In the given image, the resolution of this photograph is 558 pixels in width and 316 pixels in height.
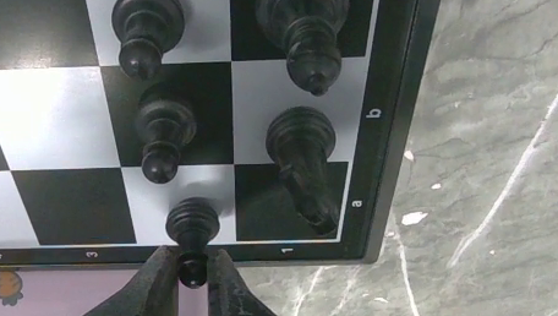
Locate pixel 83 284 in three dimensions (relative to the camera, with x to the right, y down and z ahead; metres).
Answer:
(-0.065, 0.042, 0.169)

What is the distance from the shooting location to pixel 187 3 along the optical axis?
0.383 ft

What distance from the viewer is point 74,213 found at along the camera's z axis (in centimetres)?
15.3

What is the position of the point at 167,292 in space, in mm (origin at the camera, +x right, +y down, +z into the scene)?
(-24, 29, 111)

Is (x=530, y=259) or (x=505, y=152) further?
(x=530, y=259)

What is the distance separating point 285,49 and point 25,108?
2.72 inches

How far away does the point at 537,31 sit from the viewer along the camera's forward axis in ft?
0.49

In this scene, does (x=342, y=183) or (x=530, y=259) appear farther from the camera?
(x=530, y=259)

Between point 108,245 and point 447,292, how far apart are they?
136 mm

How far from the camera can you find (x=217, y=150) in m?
0.14

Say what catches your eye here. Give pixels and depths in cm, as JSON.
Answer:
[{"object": "black pawn", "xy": [193, 222], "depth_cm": 15.1}]

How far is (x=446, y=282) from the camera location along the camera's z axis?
214 mm

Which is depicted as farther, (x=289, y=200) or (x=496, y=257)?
(x=496, y=257)

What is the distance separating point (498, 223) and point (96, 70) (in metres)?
0.15

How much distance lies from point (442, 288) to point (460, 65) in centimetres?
10.0

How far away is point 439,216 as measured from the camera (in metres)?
0.19

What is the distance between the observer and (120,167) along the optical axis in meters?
0.14

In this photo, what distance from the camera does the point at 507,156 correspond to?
0.17m
